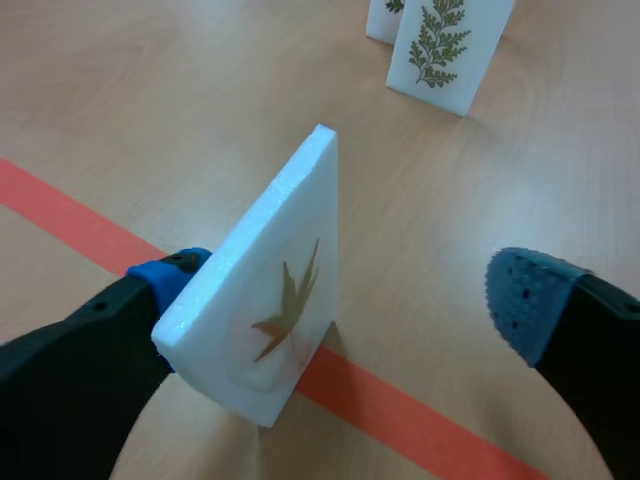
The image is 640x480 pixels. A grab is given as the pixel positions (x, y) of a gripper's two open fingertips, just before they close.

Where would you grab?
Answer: [[166, 277], [365, 333]]

